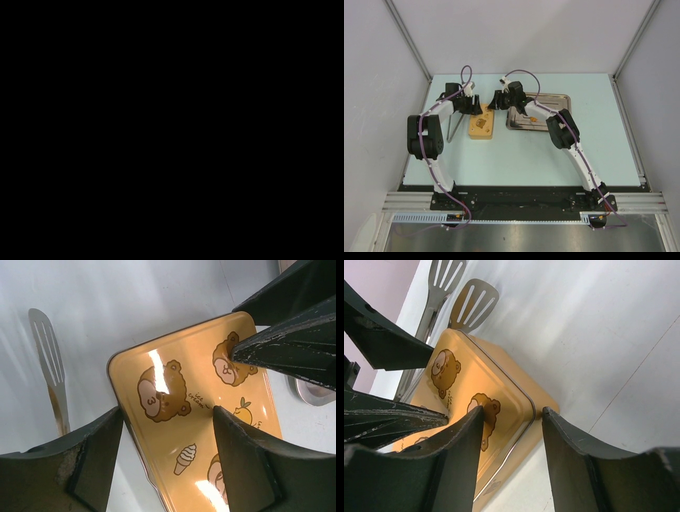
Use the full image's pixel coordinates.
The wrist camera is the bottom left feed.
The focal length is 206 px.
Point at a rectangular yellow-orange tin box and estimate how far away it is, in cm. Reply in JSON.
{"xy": [178, 417], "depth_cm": 14.7}
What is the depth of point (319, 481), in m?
0.048
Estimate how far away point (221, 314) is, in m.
0.206
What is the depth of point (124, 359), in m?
0.130
